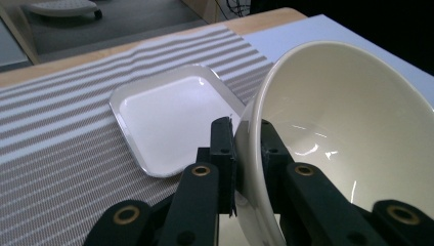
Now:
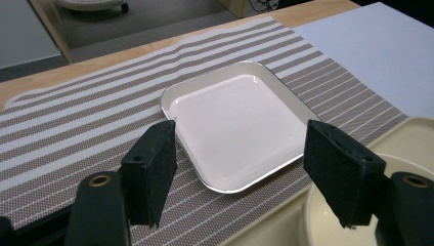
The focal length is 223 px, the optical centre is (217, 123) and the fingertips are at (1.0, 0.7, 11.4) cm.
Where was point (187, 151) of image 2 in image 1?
[130, 144]
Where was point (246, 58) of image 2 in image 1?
[196, 62]
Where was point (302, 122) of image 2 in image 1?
[238, 117]
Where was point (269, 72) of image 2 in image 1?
[213, 74]
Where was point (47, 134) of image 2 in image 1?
out of view
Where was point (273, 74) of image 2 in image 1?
[217, 76]
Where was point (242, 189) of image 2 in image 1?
[174, 173]
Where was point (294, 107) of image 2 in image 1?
[234, 105]
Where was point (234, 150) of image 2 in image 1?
[175, 141]
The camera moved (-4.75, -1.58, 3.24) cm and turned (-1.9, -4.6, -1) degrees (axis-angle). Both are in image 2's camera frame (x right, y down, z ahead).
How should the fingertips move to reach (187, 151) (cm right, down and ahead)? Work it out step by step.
Same point in image 1: (130, 144)
Lens distortion: small
Without the rotation = (130, 144) rotated by (1.9, 4.6, 1) degrees = (150, 135)
Shift in x = 150 - 187 = -37 px
Pixels from centre = 150 - 217 = -67 px
Depth = (focal length × move right - pixels from centre × move ahead) / shift = (223 × (-4.75) - (-67) × 3.24) / (-37) = (-1059.25 - (-217.08)) / (-37) = -842.17 / (-37) = 22.8 cm
Right of the camera = (x - centre x) × depth / focal length = (187 - 217) × 22.8 / 223 = -3.1 cm
Down from the camera = (y - centre y) × depth / focal length = (151 - 123) × 22.8 / 223 = 2.9 cm
From the fingertips = (right, down, depth) - fingertips = (-3.1, 2.9, 22.8) - (1.0, 0.7, 11.4) = (-4.1, 2.2, 11.4) cm
If I closed now, would that point be between the fingertips? no
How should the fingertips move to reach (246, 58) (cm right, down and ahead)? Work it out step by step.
Same point in image 1: (196, 62)
Lens distortion: small
Without the rotation = (196, 62) rotated by (1.9, 4.6, 1) degrees = (215, 54)
Shift in x = 215 - 246 = -31 px
Pixels from centre = 215 - 217 = -2 px
Depth = (focal length × move right - pixels from centre × move ahead) / shift = (223 × (-4.75) - (-2) × 3.24) / (-31) = (-1059.25 - (-6.48)) / (-31) = -1052.77 / (-31) = 34.0 cm
Right of the camera = (x - centre x) × depth / focal length = (246 - 217) × 34.0 / 223 = 4.4 cm
Down from the camera = (y - centre y) × depth / focal length = (58 - 123) × 34.0 / 223 = -9.9 cm
From the fingertips = (right, down, depth) - fingertips = (4.4, -9.9, 34.0) - (1.0, 0.7, 11.4) = (3.4, -10.6, 22.6) cm
If I closed now, would that point be between the fingertips? no
